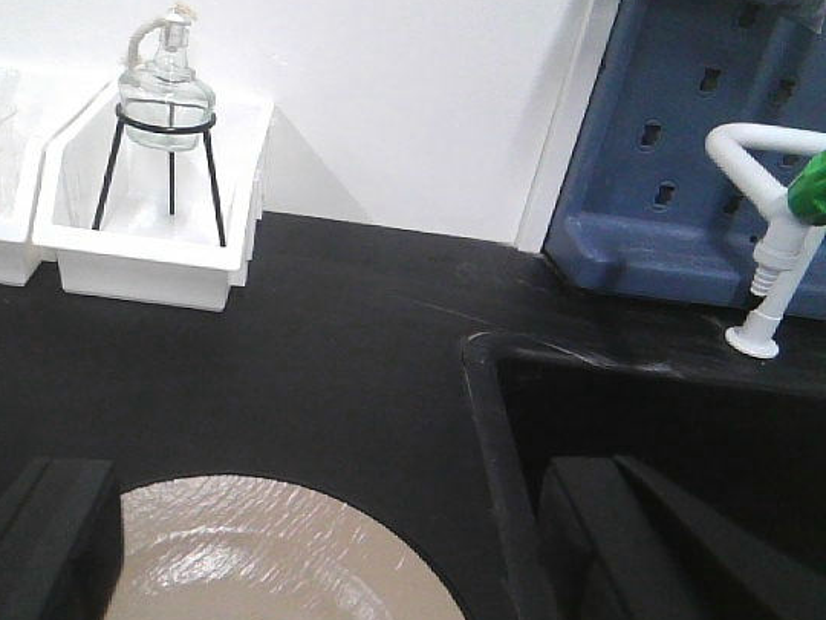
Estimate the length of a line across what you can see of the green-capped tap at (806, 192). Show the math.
Physical size: about 3.3 cm
Endpoints: (806, 164), (806, 222)
Apparent size = 222 - 164 = 58 px
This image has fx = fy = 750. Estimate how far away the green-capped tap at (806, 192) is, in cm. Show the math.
Distance = focal length * physical size / apparent size = 750 * 3.3 / 58 = 42.7 cm
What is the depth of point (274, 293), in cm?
65.3
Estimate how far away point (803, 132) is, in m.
0.575
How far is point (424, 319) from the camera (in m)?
0.649
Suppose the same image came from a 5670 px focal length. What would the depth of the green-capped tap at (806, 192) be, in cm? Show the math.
Distance = focal length * physical size / apparent size = 5670 * 3.3 / 58 = 322.6 cm
